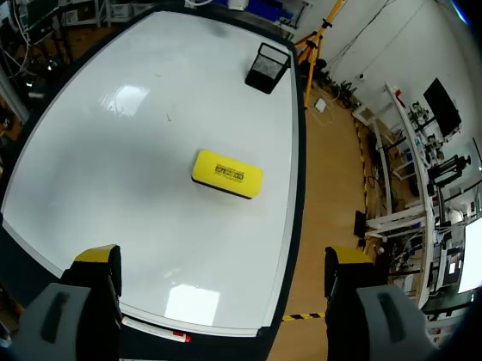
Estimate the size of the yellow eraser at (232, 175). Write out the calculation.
Physical size ≈ 10.9 cm
Endpoints: (194, 163), (261, 185)
Size in the image = √((261 - 194)² + (185 - 163)²) = 71 px
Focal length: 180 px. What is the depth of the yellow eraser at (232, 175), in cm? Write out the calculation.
Depth = focal length · physical size / size in the image = 180 · 10.9 / 71 = 27.6 cm
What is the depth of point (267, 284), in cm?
25.1
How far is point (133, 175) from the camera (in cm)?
26.5
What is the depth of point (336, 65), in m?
1.867
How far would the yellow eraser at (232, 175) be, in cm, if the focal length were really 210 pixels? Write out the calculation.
Depth = focal length · physical size / size in the image = 210 · 10.9 / 71 = 32.2 cm
